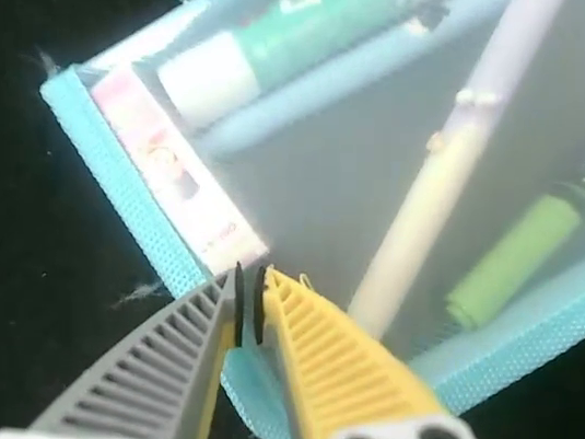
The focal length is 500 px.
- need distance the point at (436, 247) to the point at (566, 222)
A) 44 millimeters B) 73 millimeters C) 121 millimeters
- A) 44 millimeters
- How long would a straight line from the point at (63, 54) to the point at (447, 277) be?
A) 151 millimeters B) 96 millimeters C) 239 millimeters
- A) 151 millimeters
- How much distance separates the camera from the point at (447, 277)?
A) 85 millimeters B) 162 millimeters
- B) 162 millimeters
